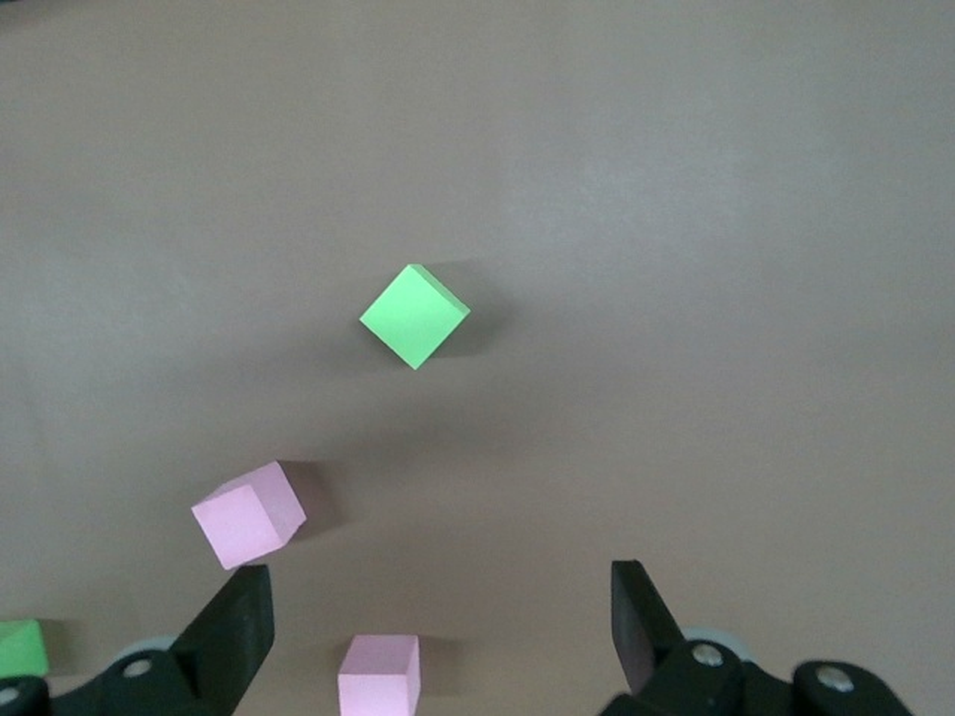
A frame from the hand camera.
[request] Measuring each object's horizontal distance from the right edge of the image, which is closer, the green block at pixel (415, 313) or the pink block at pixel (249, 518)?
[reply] the green block
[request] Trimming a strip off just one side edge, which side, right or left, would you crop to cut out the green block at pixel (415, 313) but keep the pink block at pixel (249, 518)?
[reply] right
